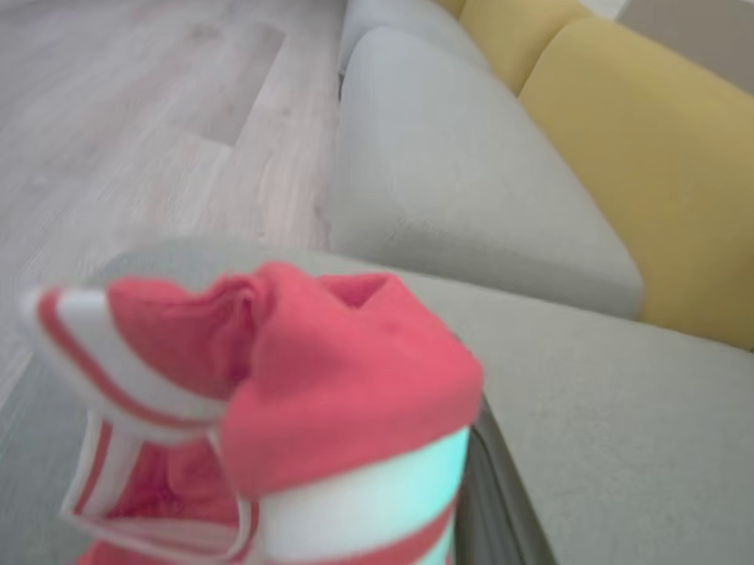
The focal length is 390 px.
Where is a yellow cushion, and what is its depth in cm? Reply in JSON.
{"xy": [750, 214], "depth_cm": 66.7}
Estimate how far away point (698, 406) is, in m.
0.505
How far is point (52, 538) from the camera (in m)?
0.193
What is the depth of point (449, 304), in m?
0.445
